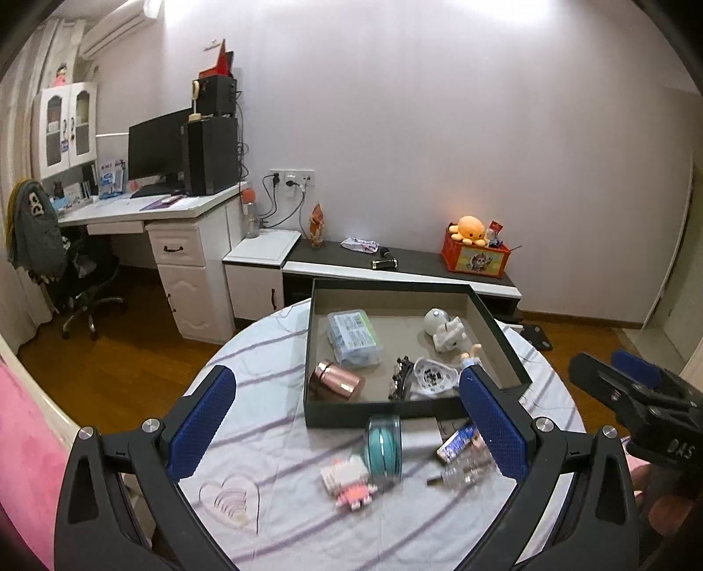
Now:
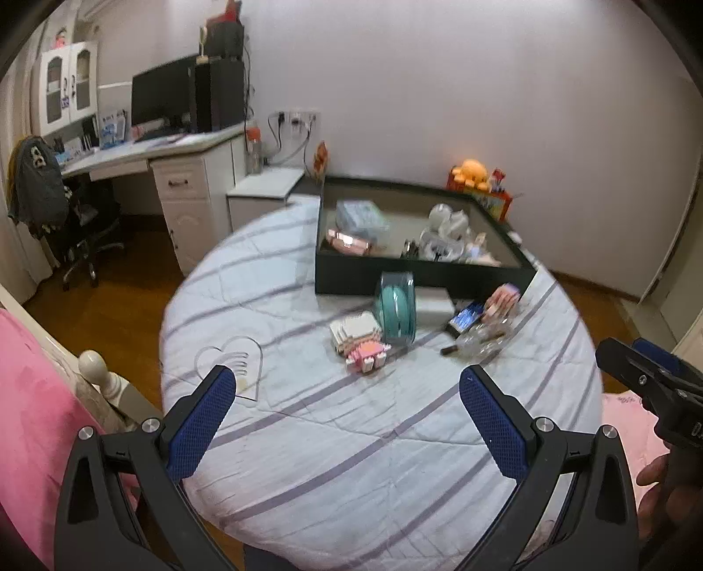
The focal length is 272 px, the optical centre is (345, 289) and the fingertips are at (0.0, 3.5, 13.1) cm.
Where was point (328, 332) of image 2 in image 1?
[319, 473]
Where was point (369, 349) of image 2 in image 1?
[356, 494]
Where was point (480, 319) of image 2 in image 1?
[469, 446]
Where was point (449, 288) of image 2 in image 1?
[438, 416]
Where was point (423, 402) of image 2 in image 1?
[406, 531]
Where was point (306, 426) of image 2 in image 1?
[301, 555]
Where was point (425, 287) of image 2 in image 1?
[413, 419]
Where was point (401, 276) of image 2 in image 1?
[388, 420]
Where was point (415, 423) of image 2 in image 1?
[397, 550]
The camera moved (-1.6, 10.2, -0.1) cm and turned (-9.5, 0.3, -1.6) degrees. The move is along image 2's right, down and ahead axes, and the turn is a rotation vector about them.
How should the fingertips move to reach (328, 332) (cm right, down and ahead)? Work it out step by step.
Same point in image 1: (319, 473)
Lens distortion: too large to triangulate
Depth by eye ≈ 25.6 cm
Right of the camera = (x − centre x) × depth / focal length = (328 − 345) × 25.6 / 272 = -1.6 cm
Down from the camera = (y − centre y) × depth / focal length = (332 − 289) × 25.6 / 272 = 4.0 cm
Offset = (right, down, depth) − fingertips = (-1.6, 4.0, 25.6) − (0.0, 3.5, 13.1) = (-1.6, 0.5, 12.5) cm
Between the fingers? no
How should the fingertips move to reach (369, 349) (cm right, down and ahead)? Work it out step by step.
Same point in image 1: (356, 494)
Lens distortion: too large to triangulate
Depth by eye ≈ 22.4 cm
Right of the camera ≈ 2.1 cm
Down from the camera ≈ 5.1 cm
Offset = (right, down, depth) − fingertips = (2.1, 5.1, 22.4) − (0.0, 3.5, 13.1) = (2.1, 1.6, 9.3) cm
Between the fingers? no
